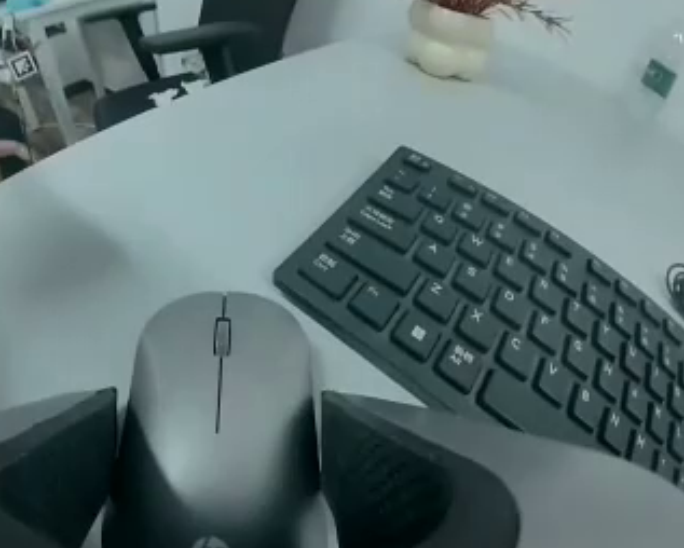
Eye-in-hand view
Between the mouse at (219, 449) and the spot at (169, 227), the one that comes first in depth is the mouse at (219, 449).
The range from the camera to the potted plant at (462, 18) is 32 cm.
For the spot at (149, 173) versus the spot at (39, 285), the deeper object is the spot at (149, 173).
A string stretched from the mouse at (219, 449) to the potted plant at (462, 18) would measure 44 cm.
